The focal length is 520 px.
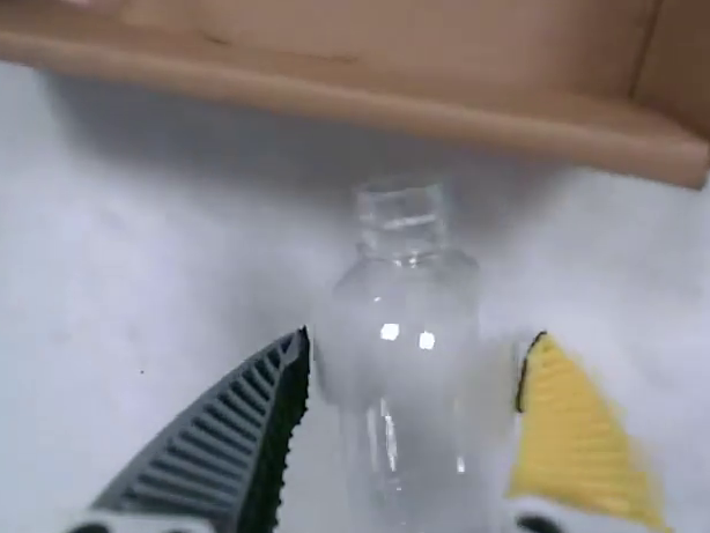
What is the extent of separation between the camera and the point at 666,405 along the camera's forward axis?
0.13 meters

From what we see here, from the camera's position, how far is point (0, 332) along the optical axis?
0.18 m

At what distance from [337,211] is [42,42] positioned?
74 mm

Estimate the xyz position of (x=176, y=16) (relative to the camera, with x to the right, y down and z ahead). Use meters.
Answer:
(-0.046, -0.064, 0.134)

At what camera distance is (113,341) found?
171 millimetres

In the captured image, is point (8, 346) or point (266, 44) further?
point (8, 346)

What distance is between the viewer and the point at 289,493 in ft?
0.56

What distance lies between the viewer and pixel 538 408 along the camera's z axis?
0.328 ft

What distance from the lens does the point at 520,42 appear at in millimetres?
116

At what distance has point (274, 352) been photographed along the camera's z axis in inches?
4.69

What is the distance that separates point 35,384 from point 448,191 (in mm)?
159

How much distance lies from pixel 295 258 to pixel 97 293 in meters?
0.07

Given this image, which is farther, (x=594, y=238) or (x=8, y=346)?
(x=8, y=346)

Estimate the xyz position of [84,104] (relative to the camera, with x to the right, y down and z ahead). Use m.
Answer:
(-0.077, -0.046, 0.150)

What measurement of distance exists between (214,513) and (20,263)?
13.5 cm

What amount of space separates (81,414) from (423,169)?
0.15 m

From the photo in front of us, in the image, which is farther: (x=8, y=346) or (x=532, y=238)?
(x=8, y=346)

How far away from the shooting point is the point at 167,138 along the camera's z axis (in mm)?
146

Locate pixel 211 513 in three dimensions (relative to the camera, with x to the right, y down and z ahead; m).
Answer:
(-0.021, 0.037, 0.078)

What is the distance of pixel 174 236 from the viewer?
0.15 meters

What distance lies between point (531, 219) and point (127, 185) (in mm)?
114
